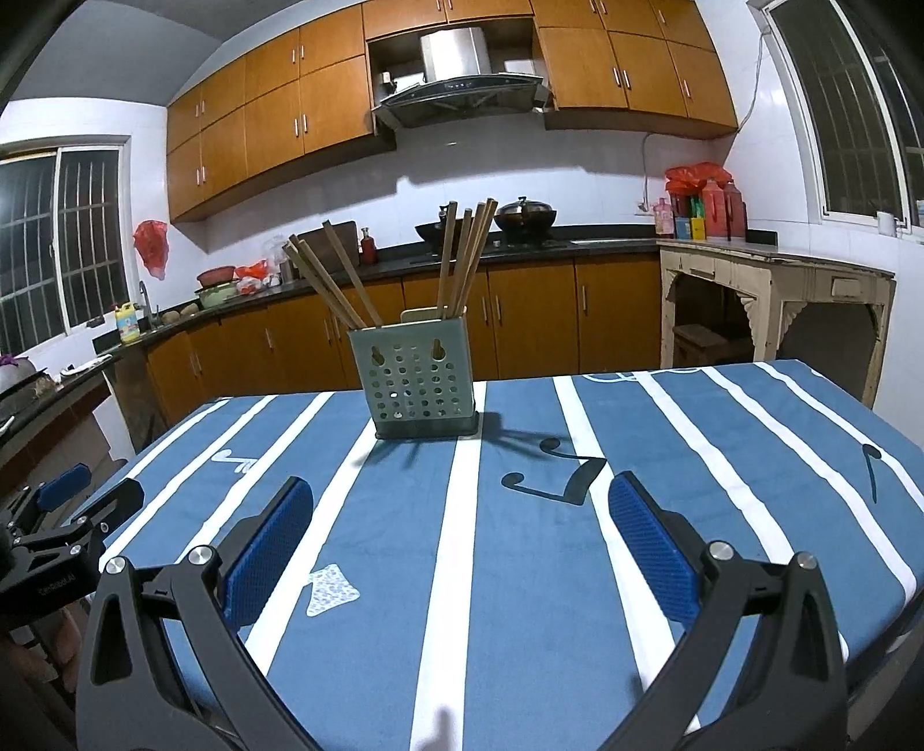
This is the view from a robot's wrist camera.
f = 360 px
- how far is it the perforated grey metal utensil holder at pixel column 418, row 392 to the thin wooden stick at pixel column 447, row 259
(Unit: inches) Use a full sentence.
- The vector from the perforated grey metal utensil holder at pixel column 418, row 392 to the thin wooden stick at pixel column 447, row 259 has a length of 6.2 in.
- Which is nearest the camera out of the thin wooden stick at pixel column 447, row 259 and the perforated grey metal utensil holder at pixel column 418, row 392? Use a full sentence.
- Between the thin wooden stick at pixel column 447, row 259 and the perforated grey metal utensil holder at pixel column 418, row 392, the one more in the foreground is the thin wooden stick.
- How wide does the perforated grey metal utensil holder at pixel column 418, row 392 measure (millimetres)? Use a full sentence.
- The perforated grey metal utensil holder at pixel column 418, row 392 has a width of 130 mm.
